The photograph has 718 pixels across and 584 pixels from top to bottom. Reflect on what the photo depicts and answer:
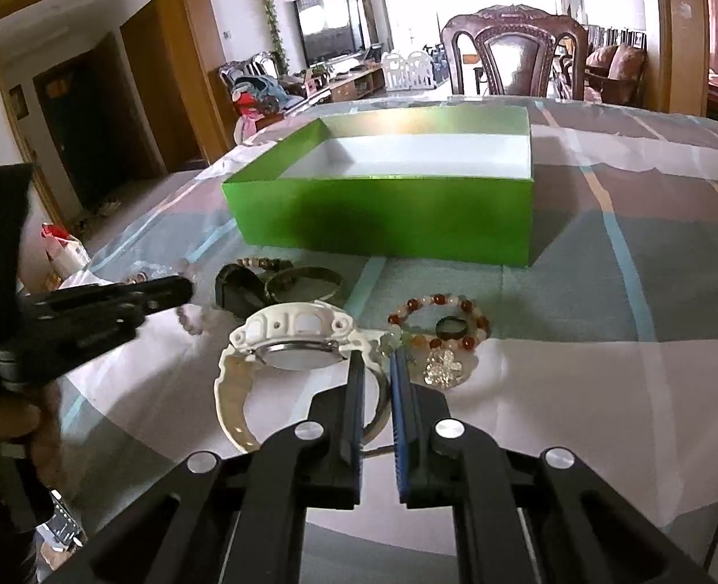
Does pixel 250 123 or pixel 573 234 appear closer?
pixel 573 234

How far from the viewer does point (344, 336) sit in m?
0.123

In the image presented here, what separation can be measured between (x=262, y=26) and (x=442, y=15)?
311.0cm

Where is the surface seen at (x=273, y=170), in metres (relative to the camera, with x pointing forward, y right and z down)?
(0.380, -0.098, -0.137)

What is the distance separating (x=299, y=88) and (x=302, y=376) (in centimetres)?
358.8

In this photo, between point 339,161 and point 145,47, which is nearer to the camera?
point 339,161

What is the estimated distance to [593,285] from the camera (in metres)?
0.219

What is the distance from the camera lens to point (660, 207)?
0.263m

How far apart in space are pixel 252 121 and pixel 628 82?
3071mm

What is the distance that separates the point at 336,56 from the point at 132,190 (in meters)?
3.235

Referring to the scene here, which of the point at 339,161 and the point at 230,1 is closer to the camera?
the point at 339,161

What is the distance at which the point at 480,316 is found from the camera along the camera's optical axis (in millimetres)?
223

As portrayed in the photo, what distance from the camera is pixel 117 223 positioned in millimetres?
2882

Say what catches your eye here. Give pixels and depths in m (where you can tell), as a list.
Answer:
- small dark ring (451,327)
- white watch (292,343): 0.121 m
- counter (645,386): 0.152 m
- sparkling charm (443,366): 0.204 m
- green box (385,218): 0.267 m

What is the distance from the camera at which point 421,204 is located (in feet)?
0.806

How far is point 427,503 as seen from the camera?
65mm

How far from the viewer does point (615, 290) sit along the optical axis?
0.210m

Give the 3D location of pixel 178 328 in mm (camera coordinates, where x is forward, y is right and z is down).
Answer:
(281, -158, 34)
